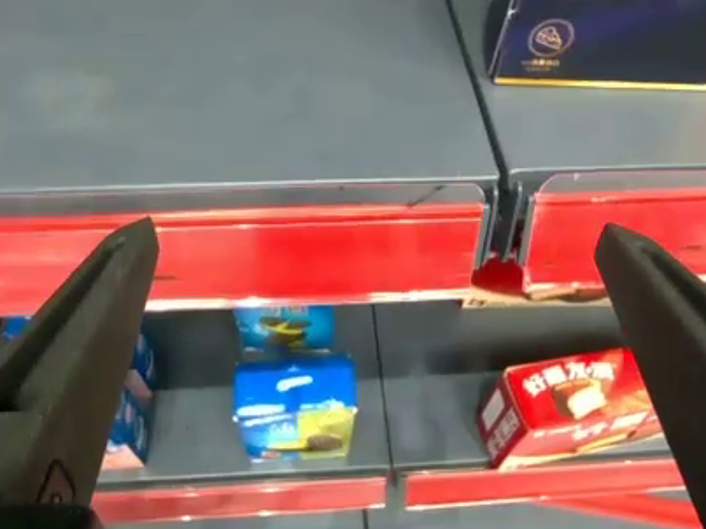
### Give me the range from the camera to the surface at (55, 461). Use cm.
About 7.6 cm

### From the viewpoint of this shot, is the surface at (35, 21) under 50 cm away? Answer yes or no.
Yes

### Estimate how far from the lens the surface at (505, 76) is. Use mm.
About 232 mm

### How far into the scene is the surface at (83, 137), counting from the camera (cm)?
About 21.4 cm

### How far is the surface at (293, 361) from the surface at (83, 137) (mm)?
About 278 mm

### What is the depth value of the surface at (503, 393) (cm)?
About 48.5 cm

